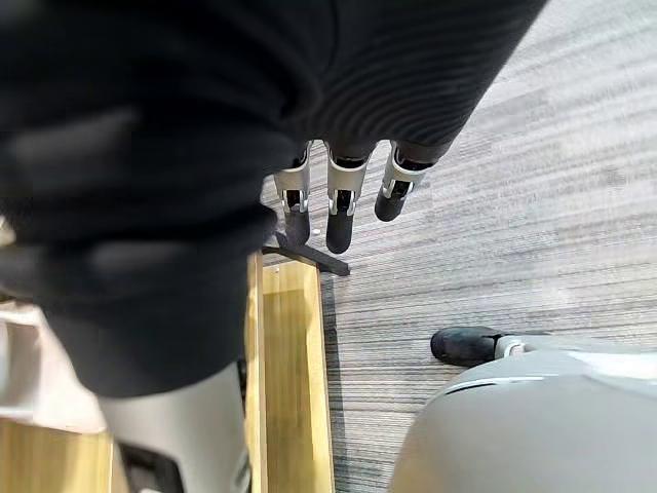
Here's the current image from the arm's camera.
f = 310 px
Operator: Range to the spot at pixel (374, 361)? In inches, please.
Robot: About 22.6in.
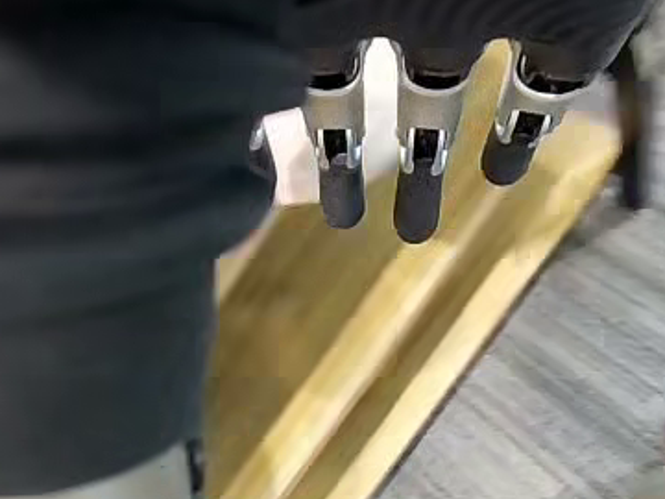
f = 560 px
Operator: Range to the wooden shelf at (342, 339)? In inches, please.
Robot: About 13.2in.
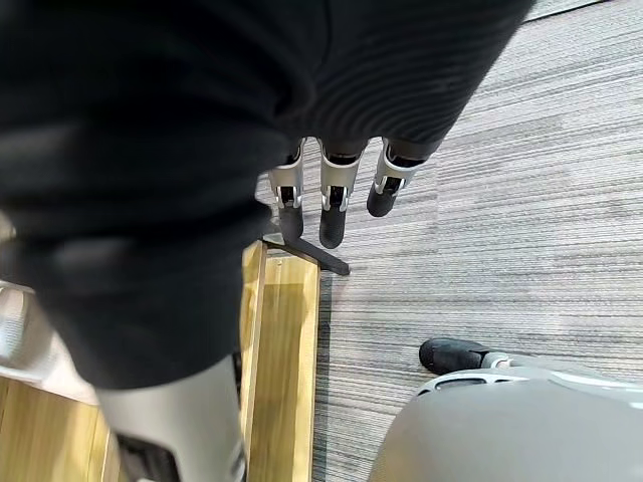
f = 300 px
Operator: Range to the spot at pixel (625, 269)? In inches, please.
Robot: About 16.8in.
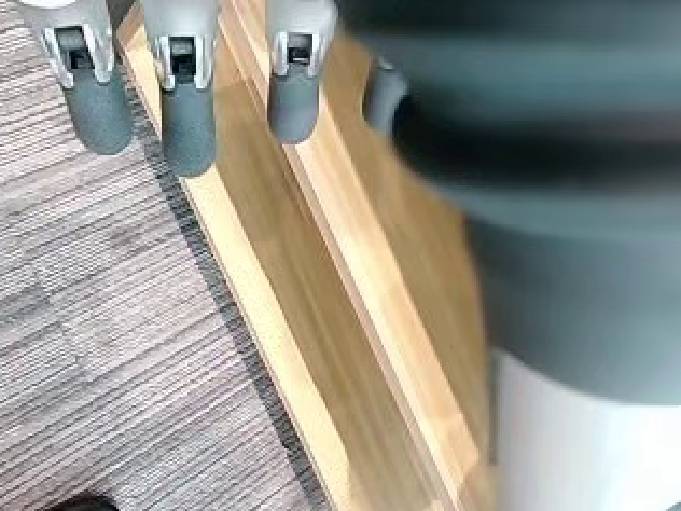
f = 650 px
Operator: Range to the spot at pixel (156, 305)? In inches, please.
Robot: About 22.5in.
